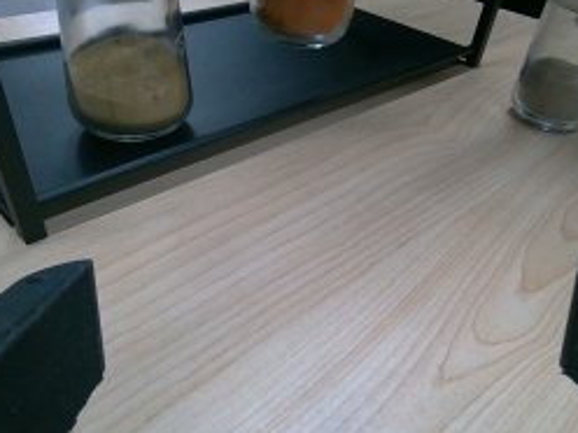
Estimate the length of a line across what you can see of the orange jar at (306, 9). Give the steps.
True size: about 6.0 cm
Edges: (250, 9), (353, 9)
Size in pixels = 353 - 250 = 103 px
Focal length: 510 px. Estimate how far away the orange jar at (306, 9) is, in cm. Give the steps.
Distance = focal length * true size / size in pixels = 510 * 6.0 / 103 = 29.7 cm
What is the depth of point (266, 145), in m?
0.313
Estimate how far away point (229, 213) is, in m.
0.259
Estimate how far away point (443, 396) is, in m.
0.185
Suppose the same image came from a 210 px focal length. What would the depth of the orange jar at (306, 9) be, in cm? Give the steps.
Distance = focal length * true size / size in pixels = 210 * 6.0 / 103 = 12.2 cm
